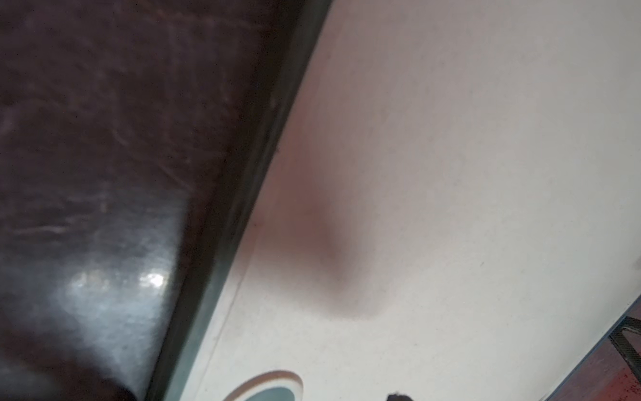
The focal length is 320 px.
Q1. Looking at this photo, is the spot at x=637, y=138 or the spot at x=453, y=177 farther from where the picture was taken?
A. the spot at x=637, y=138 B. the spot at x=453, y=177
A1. A

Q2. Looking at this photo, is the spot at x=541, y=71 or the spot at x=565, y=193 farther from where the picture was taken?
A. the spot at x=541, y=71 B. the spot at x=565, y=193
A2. B

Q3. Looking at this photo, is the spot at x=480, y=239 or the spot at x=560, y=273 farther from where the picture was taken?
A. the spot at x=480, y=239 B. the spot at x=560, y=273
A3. B

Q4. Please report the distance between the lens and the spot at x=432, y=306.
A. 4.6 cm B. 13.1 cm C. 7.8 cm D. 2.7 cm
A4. B

